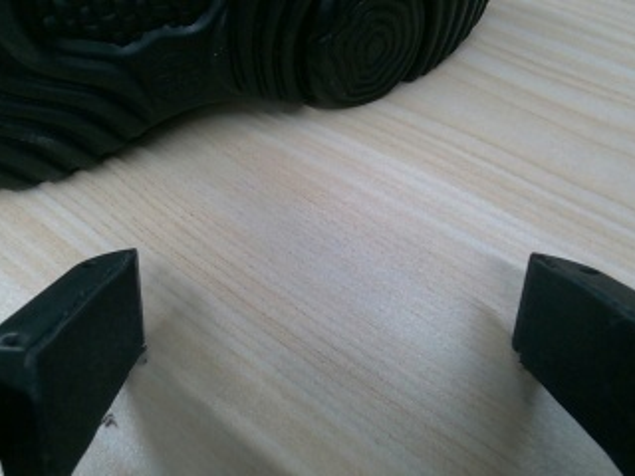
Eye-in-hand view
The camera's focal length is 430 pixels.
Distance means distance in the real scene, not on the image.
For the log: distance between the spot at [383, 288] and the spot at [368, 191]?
0.028 meters
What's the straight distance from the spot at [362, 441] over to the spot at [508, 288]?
0.052 meters
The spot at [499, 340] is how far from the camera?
0.104 meters
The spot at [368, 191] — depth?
0.121 meters
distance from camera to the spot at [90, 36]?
0.089 meters
